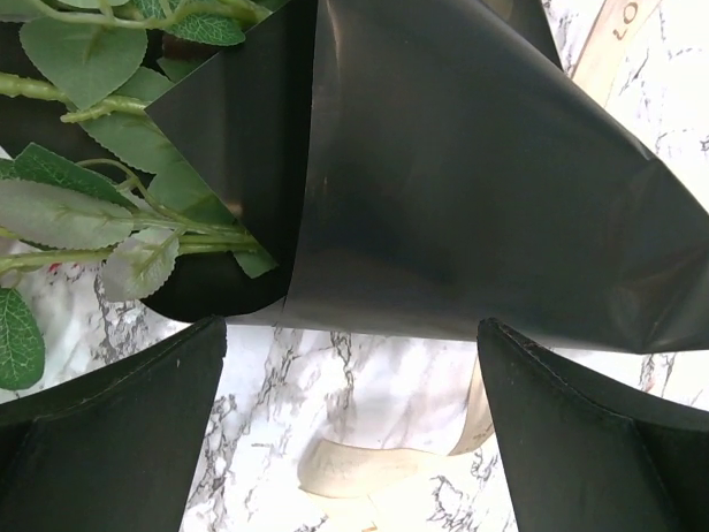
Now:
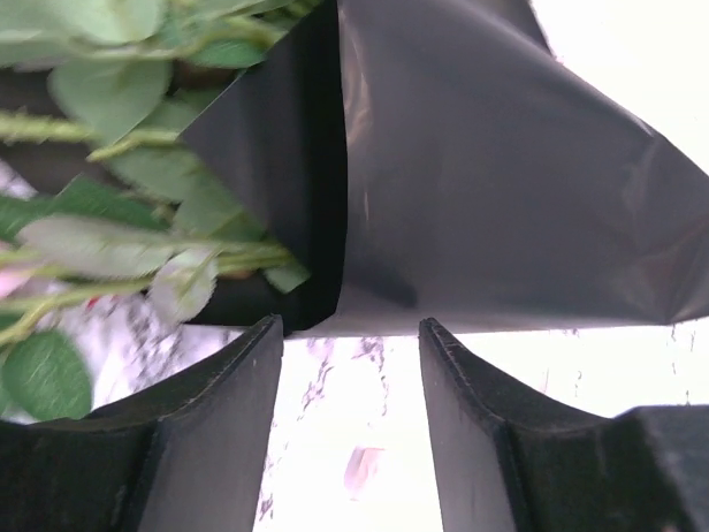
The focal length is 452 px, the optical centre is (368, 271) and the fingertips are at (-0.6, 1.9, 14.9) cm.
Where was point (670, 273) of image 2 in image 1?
[652, 300]
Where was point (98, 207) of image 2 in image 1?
[57, 175]
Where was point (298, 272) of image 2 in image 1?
[266, 259]
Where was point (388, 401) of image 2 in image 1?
[351, 395]
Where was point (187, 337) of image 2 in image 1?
[150, 312]
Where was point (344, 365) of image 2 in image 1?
[310, 356]
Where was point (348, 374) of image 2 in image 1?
[312, 365]
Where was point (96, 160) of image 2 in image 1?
[69, 122]
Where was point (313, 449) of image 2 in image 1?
[270, 434]
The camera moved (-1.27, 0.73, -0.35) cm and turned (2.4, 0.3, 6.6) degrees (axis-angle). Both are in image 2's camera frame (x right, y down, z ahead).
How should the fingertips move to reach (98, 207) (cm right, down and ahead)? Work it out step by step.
Same point in image 1: (57, 175)
Lens distortion: small
Without the rotation = (57, 175) rotated by (-2.4, -0.3, -6.6) degrees = (48, 231)
Disparity in x = 48 - 98 = -50 px
Pixels from centre = 48 - 368 = -320 px
Depth = (focal length * move right - pixels from centre * move ahead) / disparity = (452 * (-1.27) - (-320) * (-0.35)) / (-50) = (-574.04 - 112) / (-50) = -686.04 / (-50) = 13.7 cm
Right of the camera = (x - centre x) * depth / focal length = (98 - 368) * 13.7 / 452 = -8.2 cm
Down from the camera = (y - centre y) * depth / focal length = (207 - 271) * 13.7 / 452 = -1.9 cm
From the fingertips = (right, down, depth) - fingertips = (-8.2, -1.9, 13.7) - (-0.6, 1.9, 14.9) = (-7.6, -3.8, -1.2) cm
Would the fingertips close on that exact spot? no
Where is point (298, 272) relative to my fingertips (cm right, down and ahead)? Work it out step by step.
Same point in image 1: (266, 259)
Lens distortion: small
Without the rotation = (266, 259) rotated by (-2.4, -0.3, -6.6) degrees = (264, 290)
Disparity in x = 264 - 298 = -34 px
Pixels from centre = 264 - 368 = -104 px
Depth = (focal length * move right - pixels from centre * move ahead) / disparity = (452 * (-1.27) - (-104) * (-0.35)) / (-34) = (-574.04 - 36.4) / (-34) = -610.44 / (-34) = 18.0 cm
Right of the camera = (x - centre x) * depth / focal length = (298 - 368) * 18.0 / 452 = -2.8 cm
Down from the camera = (y - centre y) * depth / focal length = (272 - 271) * 18.0 / 452 = 0.0 cm
From the fingertips = (right, down, depth) - fingertips = (-2.8, 0.0, 18.0) - (-0.6, 1.9, 14.9) = (-2.2, -1.9, 3.1) cm
Would the fingertips close on that exact spot? no
